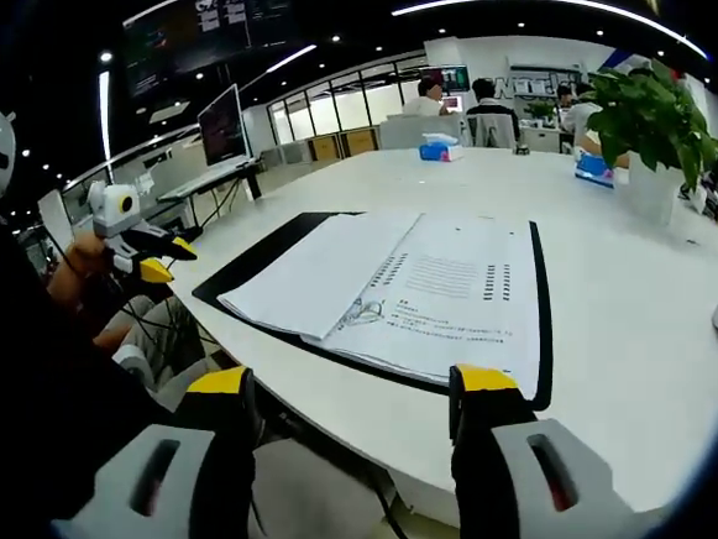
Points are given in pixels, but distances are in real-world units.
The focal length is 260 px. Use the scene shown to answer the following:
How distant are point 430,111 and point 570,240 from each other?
2230mm

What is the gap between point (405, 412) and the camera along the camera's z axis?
16.4 cm

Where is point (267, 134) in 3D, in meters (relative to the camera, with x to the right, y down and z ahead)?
(-2.112, -3.135, 5.195)

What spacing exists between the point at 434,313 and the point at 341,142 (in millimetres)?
5963

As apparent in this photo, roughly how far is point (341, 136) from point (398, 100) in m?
1.54

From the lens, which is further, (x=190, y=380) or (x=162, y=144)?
(x=162, y=144)

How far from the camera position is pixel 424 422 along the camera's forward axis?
0.504ft

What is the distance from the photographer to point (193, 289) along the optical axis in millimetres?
381

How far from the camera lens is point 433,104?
6.525 ft

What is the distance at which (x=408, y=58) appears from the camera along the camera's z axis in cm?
411.2

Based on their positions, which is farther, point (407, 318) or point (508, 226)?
point (508, 226)

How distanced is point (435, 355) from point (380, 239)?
22.9 centimetres

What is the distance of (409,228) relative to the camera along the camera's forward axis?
39.9cm

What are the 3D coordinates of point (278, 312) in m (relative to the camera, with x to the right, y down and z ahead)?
(-0.091, 0.049, 0.284)

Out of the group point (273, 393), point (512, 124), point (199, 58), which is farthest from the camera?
point (512, 124)

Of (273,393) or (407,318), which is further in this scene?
(407,318)

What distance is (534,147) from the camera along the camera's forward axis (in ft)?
6.42

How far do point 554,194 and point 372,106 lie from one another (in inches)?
222.50

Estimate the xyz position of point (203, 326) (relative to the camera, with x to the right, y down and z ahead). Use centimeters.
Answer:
(-20.6, 7.9, 29.6)

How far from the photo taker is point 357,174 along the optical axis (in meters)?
0.84

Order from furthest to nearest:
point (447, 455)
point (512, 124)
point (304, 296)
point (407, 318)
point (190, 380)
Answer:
1. point (512, 124)
2. point (190, 380)
3. point (304, 296)
4. point (407, 318)
5. point (447, 455)

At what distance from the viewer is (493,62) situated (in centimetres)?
308.8

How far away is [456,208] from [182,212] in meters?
1.90
